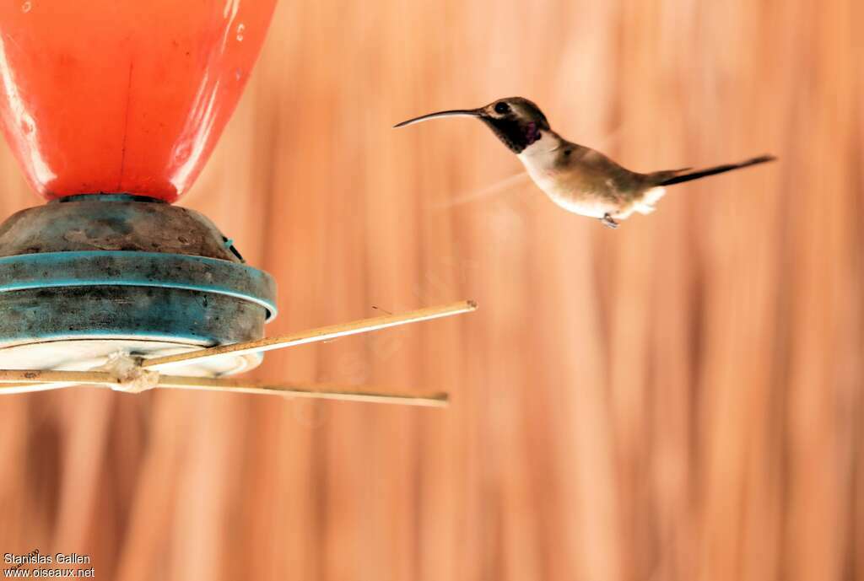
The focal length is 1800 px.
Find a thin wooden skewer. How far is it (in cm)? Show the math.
Position in the image: (312, 334)
Edge pixels: (141, 365), (475, 305)
Size in the image = sqrt((475 - 141)^2 + (365 - 305)^2) = 339 px
Physical size ≈ 10.0 cm
Distance from the camera = focal length * physical size / size in the image = 1800 * 10.0 / 339 = 53.1 cm
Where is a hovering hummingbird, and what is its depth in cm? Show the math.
Position in the image: (576, 164)
Edge pixels: (407, 120), (773, 158)
Size in the image = sqrt((773 - 407)^2 + (158 - 120)^2) = 368 px
Physical size ≈ 13.4 cm
Distance from the camera = focal length * physical size / size in the image = 1800 * 13.4 / 368 = 65.5 cm
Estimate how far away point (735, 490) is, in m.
0.95
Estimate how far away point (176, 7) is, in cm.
61.1
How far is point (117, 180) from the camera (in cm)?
62.4
